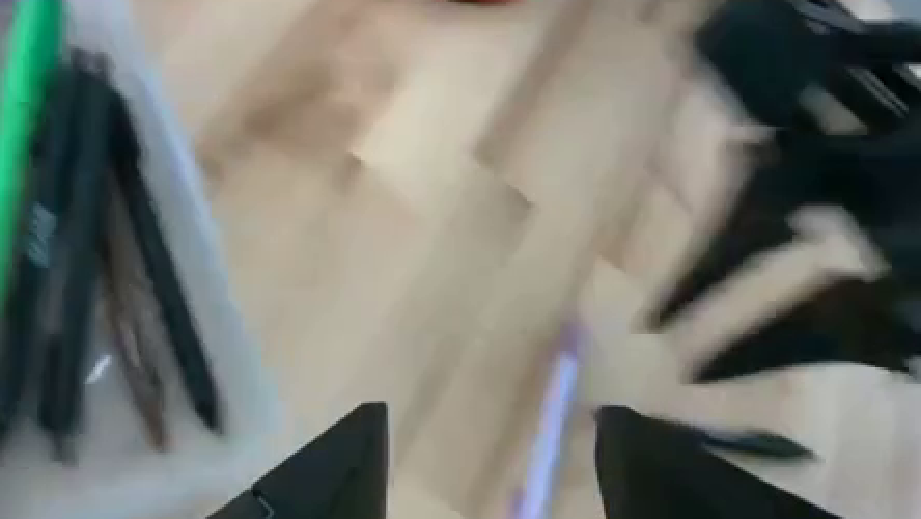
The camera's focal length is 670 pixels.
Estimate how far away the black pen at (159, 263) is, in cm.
24.8
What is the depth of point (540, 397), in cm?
30.0
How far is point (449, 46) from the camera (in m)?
0.338
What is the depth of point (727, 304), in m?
0.385
